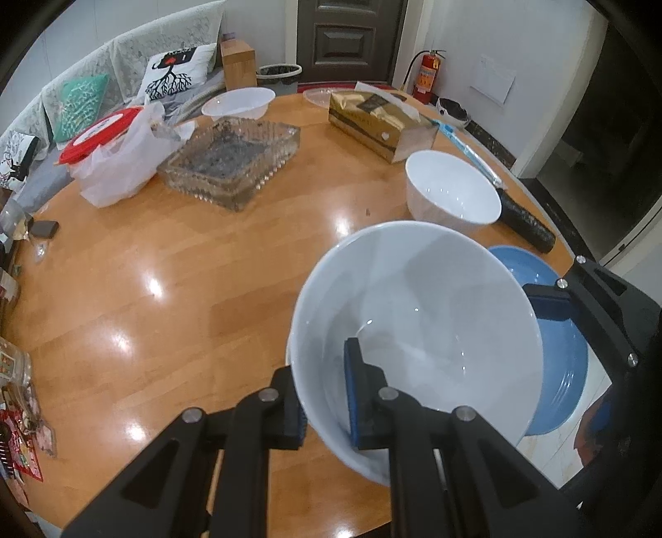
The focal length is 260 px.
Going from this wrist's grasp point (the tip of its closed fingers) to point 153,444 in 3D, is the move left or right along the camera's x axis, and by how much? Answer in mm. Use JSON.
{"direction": "left", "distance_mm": 52}

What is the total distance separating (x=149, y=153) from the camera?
25.4 cm

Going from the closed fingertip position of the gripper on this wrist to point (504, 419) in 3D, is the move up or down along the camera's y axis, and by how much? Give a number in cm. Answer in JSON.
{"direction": "down", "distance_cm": 3.3}

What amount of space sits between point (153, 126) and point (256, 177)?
24.6 centimetres

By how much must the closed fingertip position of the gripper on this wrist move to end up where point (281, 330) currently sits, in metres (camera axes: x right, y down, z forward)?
(-0.043, 0.010, 0.089)

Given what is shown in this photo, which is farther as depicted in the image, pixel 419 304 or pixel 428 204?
pixel 428 204

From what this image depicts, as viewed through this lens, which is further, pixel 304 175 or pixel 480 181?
pixel 304 175

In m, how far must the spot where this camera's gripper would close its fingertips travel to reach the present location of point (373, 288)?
0.04

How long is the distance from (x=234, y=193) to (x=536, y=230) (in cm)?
40.6

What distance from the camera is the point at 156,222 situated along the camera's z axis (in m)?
0.27

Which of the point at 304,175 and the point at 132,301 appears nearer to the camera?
the point at 132,301

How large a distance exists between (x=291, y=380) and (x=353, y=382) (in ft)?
0.07

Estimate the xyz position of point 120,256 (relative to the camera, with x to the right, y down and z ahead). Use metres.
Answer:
(-0.271, -0.030, 0.244)

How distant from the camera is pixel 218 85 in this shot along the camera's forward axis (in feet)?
2.31

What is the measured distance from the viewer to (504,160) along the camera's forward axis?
1.26 m

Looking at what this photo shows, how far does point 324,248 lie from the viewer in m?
0.26

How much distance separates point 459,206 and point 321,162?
200 mm

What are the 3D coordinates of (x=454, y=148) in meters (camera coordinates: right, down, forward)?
(0.239, -0.252, 0.398)

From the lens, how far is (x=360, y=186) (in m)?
0.32

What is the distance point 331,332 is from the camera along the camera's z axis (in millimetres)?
123

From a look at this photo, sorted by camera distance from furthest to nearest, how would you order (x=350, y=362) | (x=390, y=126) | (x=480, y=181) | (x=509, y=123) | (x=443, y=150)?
1. (x=509, y=123)
2. (x=443, y=150)
3. (x=390, y=126)
4. (x=480, y=181)
5. (x=350, y=362)

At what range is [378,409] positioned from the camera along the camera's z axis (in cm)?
7.3

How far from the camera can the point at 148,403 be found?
0.564 ft

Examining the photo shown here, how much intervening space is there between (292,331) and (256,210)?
23.5cm

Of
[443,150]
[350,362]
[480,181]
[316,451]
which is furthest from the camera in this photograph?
[443,150]

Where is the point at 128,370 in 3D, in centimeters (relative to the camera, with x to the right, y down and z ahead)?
(-20.2, 9.2, 18.3)

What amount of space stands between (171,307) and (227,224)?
0.11 m
